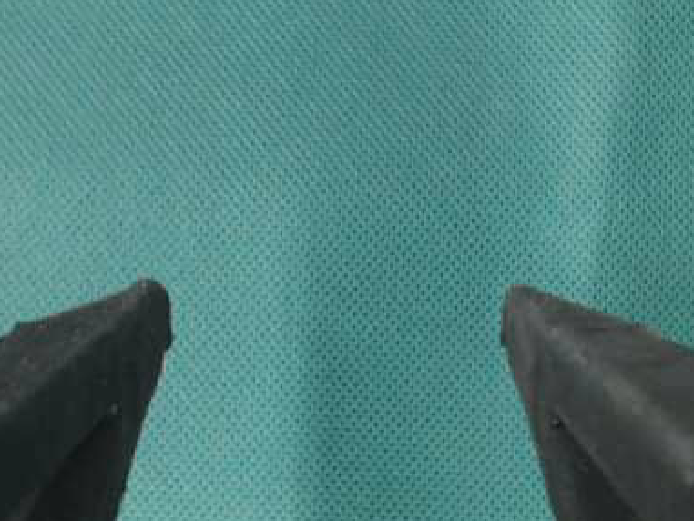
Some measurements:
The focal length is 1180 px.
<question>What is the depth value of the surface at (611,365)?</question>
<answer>11.4 centimeters</answer>
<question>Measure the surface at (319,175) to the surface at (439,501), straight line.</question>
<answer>6.1 centimeters</answer>
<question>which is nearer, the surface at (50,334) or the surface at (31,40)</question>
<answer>the surface at (50,334)</answer>
